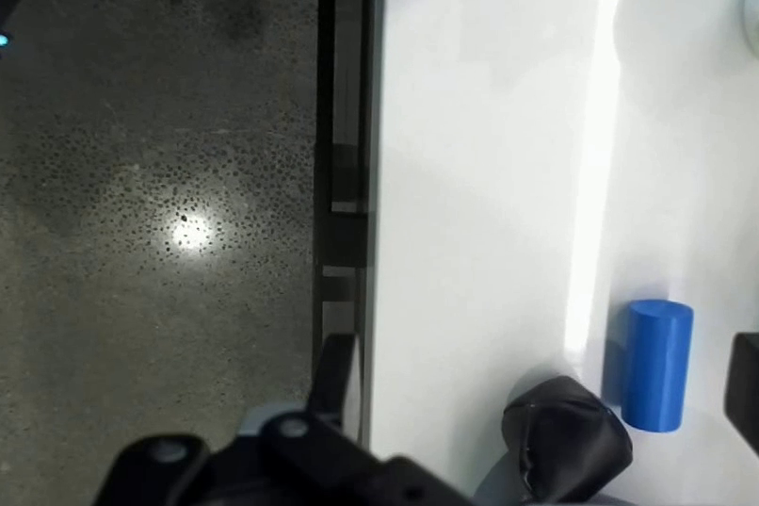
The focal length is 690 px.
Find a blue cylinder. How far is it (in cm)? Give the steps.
Location: (659, 368)
Endpoints: (653, 432), (660, 299)
Size in pixels = √((660 − 653)² + (432 − 299)²) = 133 px
Actual size ≈ 6.9 cm
Distance from the camera = focal length × actual size / size in pixels = 690 × 6.9 / 133 = 35.8 cm
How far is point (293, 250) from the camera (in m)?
1.198
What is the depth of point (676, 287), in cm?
36.2
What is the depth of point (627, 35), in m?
0.319
